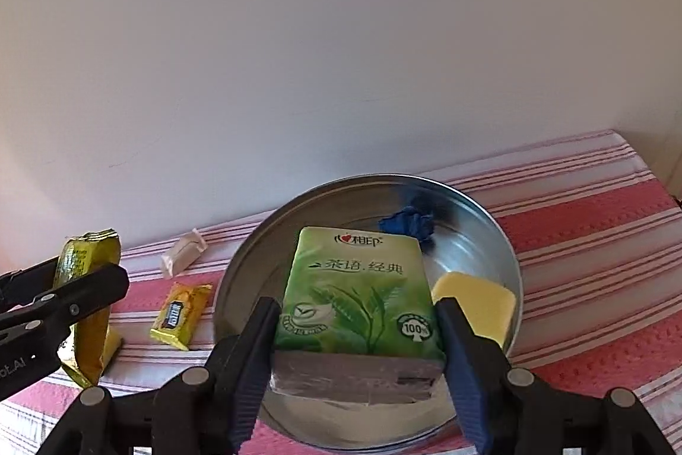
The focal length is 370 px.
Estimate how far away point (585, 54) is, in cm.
34.0
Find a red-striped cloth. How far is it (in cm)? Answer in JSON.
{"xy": [629, 302], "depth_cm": 25.5}
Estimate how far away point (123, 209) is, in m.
0.458
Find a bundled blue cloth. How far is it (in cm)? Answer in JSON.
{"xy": [415, 224], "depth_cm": 34.3}
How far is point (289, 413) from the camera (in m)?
0.264
